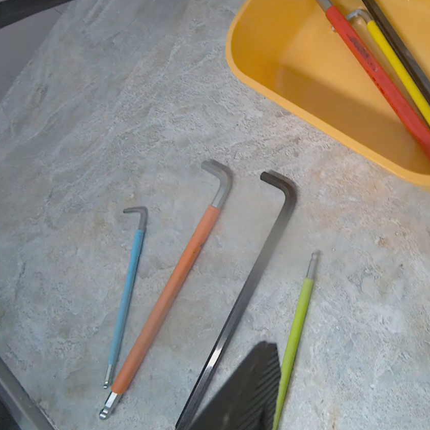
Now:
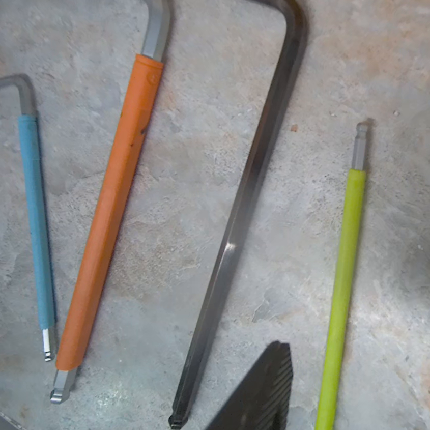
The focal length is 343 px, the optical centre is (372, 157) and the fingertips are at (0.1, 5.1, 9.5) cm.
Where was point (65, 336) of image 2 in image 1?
[122, 369]
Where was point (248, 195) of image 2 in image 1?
[250, 286]
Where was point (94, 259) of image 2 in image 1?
[155, 317]
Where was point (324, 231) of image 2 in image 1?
[287, 314]
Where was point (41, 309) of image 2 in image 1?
[112, 349]
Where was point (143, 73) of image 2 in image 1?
[210, 213]
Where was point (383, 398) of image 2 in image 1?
[305, 429]
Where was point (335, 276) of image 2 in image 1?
[288, 340]
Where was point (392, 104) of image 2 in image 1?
[331, 244]
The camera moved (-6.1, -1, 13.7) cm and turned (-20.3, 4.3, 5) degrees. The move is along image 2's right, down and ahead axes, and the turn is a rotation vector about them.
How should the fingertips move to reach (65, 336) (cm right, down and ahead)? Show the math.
Same point in image 1: (122, 369)
Lens distortion: small, but non-square pixels can throw off triangulation
Depth ≈ 18.0 cm
Right of the camera ≈ -16.2 cm
Down from the camera ≈ 8.7 cm
From the fingertips = (right, down, depth) - fingertips = (-16.2, 8.7, 18.0) - (0.1, 5.1, 9.5) = (-16.3, 3.6, 8.5) cm
Between the fingers? no
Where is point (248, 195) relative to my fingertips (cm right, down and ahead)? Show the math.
Same point in image 1: (250, 286)
Lens distortion: small, but non-square pixels can throw off triangulation
Depth ≈ 16.0 cm
Right of the camera ≈ -5.8 cm
Down from the camera ≈ 1.6 cm
From the fingertips = (right, down, depth) - fingertips = (-5.8, 1.6, 16.0) - (0.1, 5.1, 9.5) = (-5.9, -3.5, 6.5) cm
Between the fingers? no
